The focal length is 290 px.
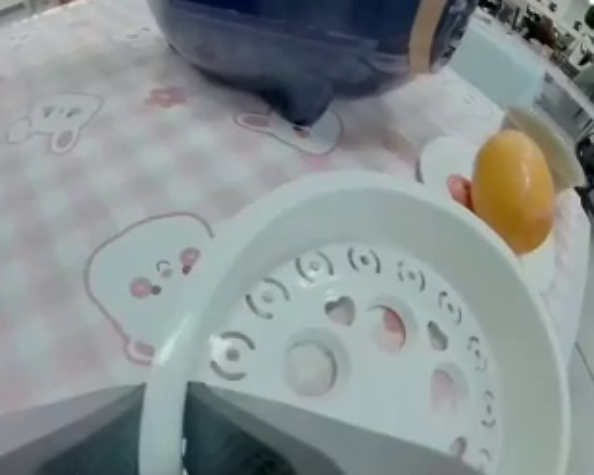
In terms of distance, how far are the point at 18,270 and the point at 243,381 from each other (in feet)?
0.473

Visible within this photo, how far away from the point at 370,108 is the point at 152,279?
0.262m

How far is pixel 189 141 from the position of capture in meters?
0.202

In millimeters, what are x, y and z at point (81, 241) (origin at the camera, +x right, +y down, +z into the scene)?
(-123, 2, 137)

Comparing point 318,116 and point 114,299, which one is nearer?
point 114,299

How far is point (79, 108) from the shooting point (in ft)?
0.630

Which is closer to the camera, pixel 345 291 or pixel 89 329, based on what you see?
pixel 89 329

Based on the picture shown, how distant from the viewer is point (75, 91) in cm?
20.3

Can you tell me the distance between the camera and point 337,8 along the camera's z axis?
0.155 m

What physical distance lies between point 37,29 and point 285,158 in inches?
17.34

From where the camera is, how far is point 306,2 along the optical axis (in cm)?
15.1

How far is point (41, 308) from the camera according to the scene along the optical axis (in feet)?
0.362

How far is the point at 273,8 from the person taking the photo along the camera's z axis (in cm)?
15.3

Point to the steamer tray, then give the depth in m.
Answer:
(393, 337), 0.172 m

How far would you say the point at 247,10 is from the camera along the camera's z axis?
0.509 ft

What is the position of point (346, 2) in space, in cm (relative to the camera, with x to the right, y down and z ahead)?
(3.9, -13.3, 15.3)

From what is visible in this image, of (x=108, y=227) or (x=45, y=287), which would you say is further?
(x=108, y=227)

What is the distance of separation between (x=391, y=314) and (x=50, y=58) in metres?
0.420
